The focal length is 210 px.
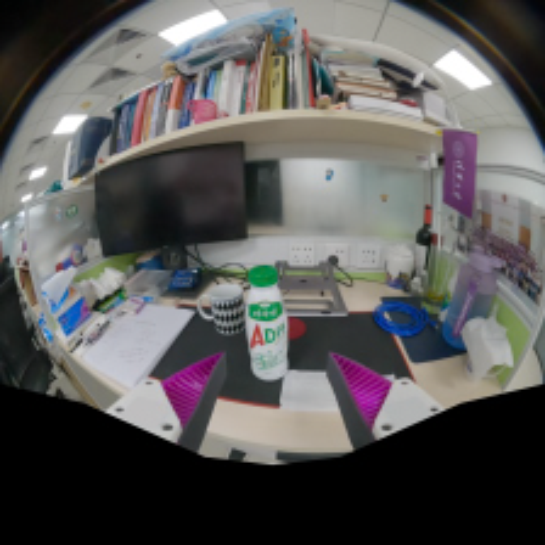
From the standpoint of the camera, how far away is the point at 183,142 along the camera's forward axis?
0.487 metres

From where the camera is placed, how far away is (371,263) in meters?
0.696

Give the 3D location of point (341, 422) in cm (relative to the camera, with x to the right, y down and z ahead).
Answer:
(10.5, 23.2, 25.2)

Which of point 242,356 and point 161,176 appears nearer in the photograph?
point 242,356

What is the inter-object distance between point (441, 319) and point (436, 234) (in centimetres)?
25.7

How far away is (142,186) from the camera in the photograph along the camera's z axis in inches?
21.85

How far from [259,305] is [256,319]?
0.022 meters

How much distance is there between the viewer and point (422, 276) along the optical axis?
1.742ft

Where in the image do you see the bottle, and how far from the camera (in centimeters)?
(263,322), 29.4 centimeters

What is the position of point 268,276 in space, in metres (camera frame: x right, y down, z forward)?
(-0.007, 0.007, 0.288)

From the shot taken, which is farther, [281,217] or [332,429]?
[281,217]

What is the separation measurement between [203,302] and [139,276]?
0.274 meters

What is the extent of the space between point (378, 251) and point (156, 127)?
84.5 centimetres

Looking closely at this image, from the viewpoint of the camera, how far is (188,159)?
56.1 cm

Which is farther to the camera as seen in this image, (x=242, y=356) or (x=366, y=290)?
(x=366, y=290)

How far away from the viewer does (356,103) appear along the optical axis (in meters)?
0.333

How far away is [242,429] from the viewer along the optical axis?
0.834 feet

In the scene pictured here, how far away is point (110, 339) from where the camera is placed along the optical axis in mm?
409
